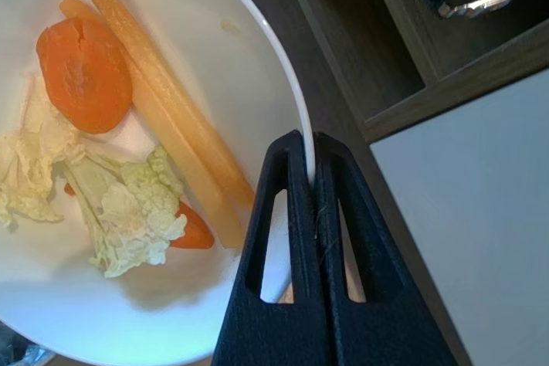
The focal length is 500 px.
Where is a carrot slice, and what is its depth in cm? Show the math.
Pixel: (79, 49)
Opposite edges: (68, 19), (103, 132)
Span in pixels = √((103 - 68)² + (132 - 19)²) = 118 px
Actual span ≈ 3.6 cm
Depth = focal length × actual span / span in pixels = 500 × 3.6 / 118 = 15.3 cm
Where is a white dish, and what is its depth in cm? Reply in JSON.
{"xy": [137, 320], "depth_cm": 15.4}
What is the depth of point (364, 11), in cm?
46.9
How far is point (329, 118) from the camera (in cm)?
62.0
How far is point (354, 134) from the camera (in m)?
0.611
